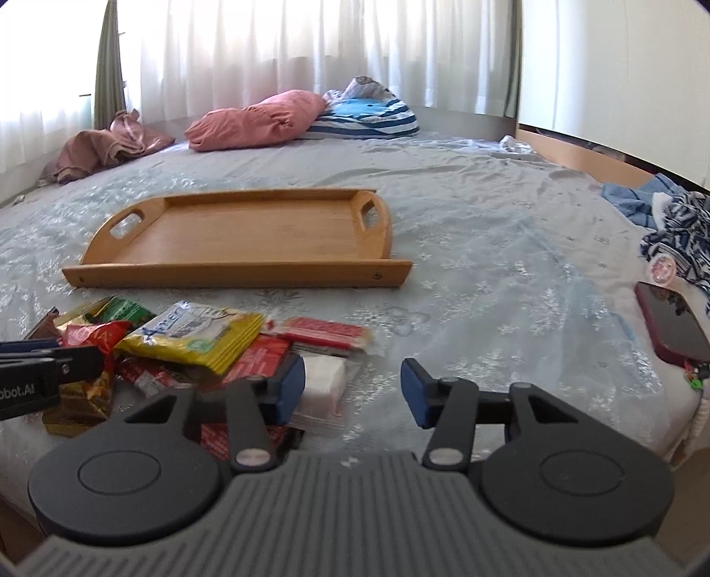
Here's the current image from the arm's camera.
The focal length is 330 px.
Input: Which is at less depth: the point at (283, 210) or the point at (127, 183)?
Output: the point at (283, 210)
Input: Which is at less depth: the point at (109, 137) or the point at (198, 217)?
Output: the point at (198, 217)
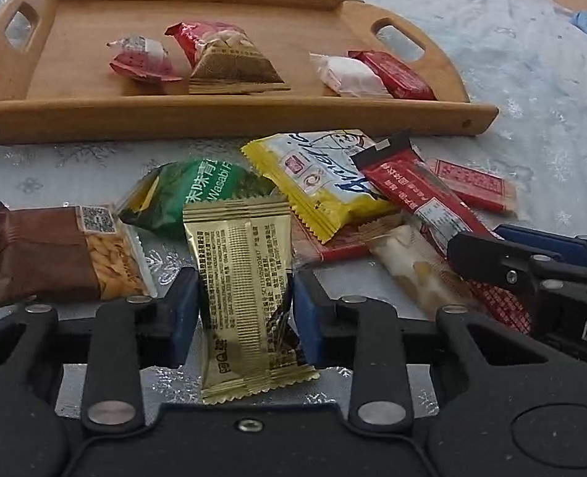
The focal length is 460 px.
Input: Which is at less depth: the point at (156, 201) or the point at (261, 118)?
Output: the point at (156, 201)
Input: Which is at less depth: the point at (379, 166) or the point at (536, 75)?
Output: the point at (379, 166)
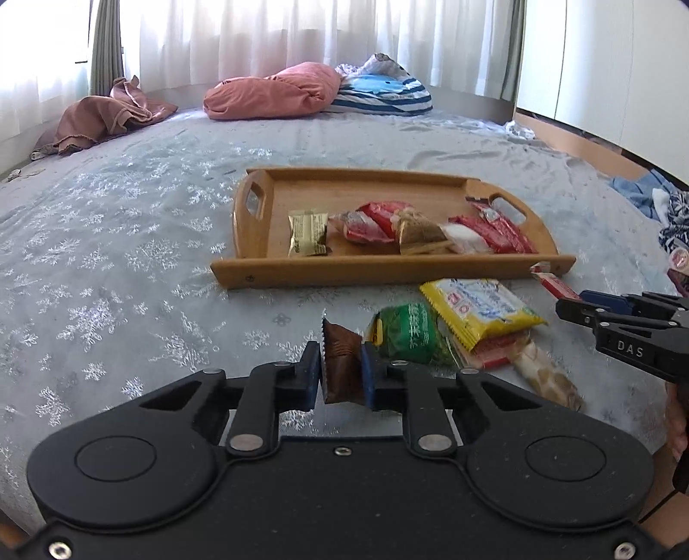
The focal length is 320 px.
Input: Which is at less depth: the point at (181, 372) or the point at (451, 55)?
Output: the point at (181, 372)
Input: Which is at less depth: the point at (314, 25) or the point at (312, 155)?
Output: the point at (312, 155)
